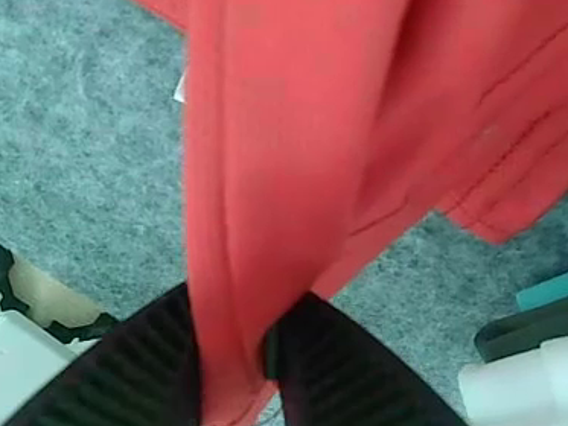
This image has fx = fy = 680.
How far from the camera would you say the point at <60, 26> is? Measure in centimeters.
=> 17.3
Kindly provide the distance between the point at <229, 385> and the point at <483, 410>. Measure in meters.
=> 0.058
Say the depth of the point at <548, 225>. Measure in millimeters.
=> 176
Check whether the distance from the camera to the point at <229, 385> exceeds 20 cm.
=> Nope
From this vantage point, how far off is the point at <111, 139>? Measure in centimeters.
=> 19.2
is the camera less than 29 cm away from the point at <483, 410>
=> Yep
